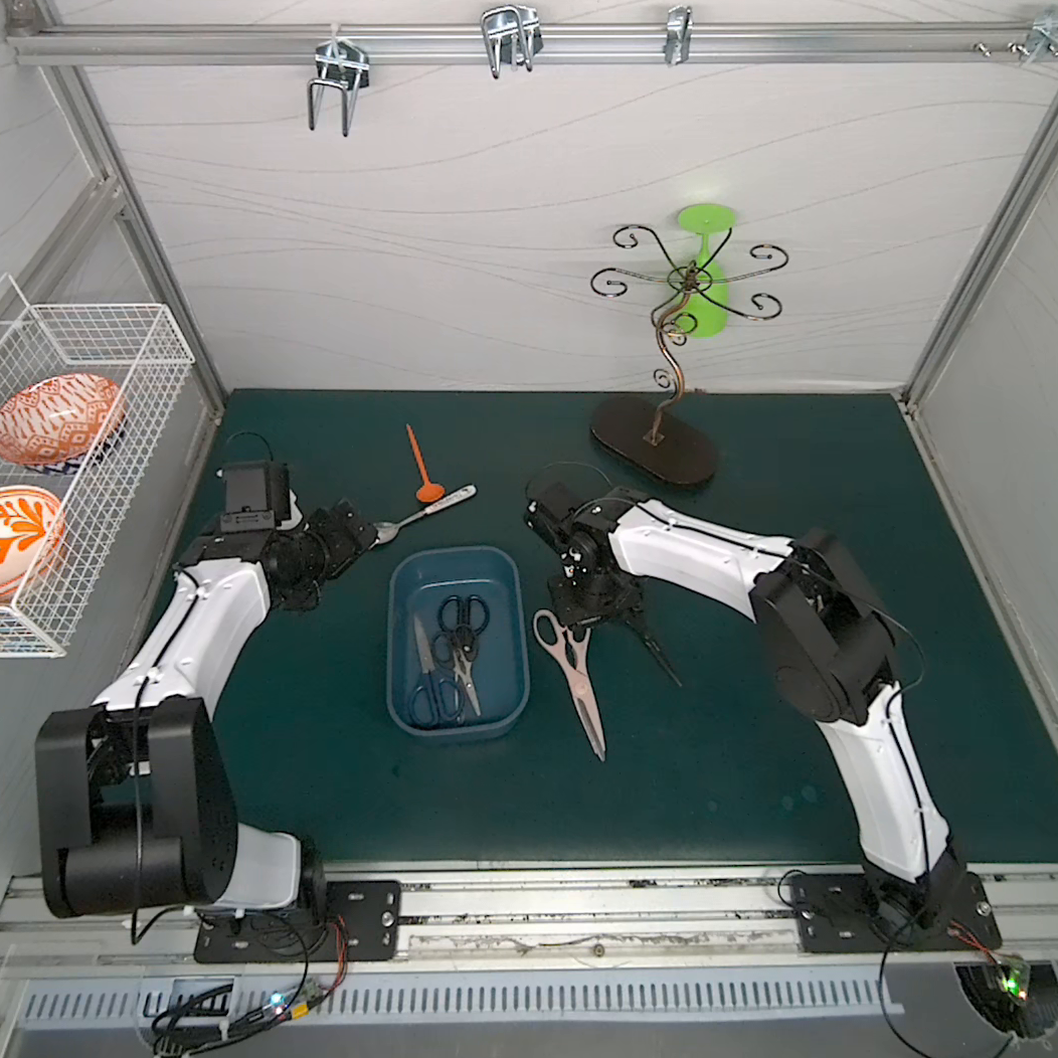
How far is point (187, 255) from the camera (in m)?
1.063
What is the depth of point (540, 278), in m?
1.103
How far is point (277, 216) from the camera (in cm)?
100.9
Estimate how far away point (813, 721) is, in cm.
58.5
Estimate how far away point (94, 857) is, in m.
0.432
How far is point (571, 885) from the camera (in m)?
0.786
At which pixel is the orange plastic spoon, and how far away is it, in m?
(431, 491), 1.100 m
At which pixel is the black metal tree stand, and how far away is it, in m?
(655, 439), 1.150 m
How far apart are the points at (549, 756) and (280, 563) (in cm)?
41.1
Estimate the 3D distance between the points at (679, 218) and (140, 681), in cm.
82.8
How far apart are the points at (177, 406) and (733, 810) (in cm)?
75.1
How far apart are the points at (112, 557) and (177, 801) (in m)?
0.313
